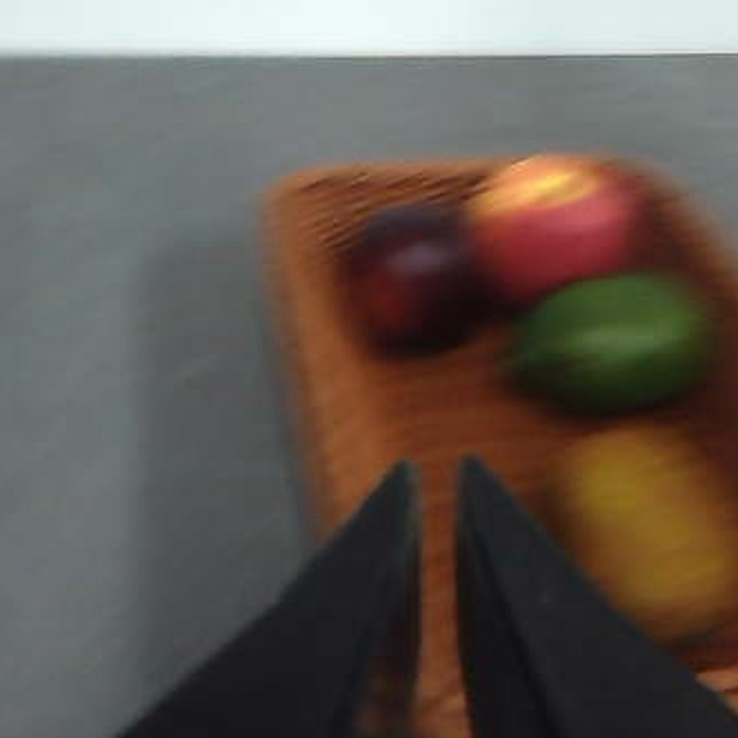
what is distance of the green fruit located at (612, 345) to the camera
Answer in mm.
I'd say 388mm.
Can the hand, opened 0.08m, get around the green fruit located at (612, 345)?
yes
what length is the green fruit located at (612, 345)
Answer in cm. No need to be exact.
It's 8cm long.
